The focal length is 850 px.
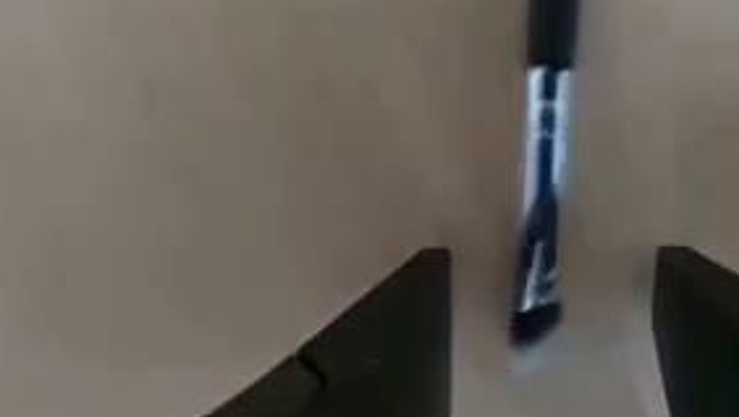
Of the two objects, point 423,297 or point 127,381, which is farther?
point 127,381

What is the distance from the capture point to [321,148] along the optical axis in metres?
0.115

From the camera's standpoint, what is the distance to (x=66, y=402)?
0.432ft

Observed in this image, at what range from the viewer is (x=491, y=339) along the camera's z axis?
119 mm

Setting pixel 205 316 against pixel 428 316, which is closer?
pixel 428 316

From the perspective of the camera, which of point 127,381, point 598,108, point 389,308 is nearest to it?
point 389,308

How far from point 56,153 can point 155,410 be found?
0.039 meters

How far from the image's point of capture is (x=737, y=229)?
109 millimetres

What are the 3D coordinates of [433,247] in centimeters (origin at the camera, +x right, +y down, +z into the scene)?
(0.8, 0.5, 11.0)

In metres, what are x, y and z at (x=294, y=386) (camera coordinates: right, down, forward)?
(-0.006, 0.014, 0.071)

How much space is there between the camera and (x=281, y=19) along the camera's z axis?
0.362 feet

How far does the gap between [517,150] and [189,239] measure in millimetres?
46

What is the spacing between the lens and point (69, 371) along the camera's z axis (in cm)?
13.0

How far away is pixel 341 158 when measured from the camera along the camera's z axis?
11.5 cm

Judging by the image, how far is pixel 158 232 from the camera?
122 mm

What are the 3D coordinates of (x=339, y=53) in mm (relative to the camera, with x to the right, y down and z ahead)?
(-4, -20, 111)

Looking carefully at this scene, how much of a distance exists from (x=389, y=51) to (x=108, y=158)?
0.134ft

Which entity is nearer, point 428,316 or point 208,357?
point 428,316

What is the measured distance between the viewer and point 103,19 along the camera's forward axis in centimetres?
11.4

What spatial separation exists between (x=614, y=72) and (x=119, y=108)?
65 millimetres

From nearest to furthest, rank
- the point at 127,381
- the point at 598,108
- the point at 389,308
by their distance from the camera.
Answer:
the point at 389,308
the point at 598,108
the point at 127,381

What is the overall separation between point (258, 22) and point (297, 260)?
0.033 meters
